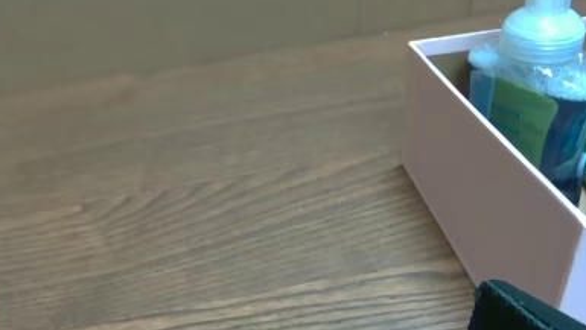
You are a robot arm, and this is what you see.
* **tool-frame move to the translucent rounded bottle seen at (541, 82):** 17.5 centimeters to the right; 3.1 centimeters down; 19.0 centimeters forward
